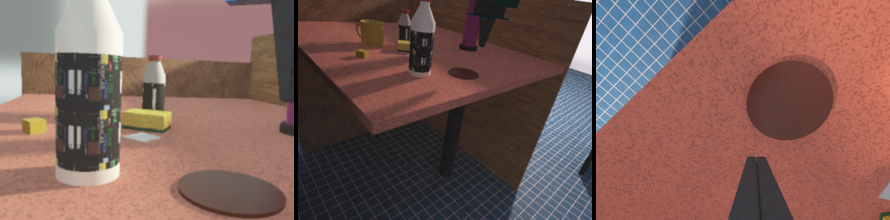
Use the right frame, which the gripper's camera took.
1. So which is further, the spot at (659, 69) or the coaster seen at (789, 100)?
the spot at (659, 69)
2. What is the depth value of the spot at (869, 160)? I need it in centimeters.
Somewhere near 28.3 cm.
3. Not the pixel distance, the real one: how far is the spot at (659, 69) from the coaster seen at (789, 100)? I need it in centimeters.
Best guess: 100.9 cm.
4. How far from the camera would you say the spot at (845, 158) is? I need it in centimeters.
It's about 28.2 cm away.
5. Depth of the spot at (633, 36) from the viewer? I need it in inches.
Around 40.0 in.
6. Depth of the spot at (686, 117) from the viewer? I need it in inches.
Depth: 10.1 in.
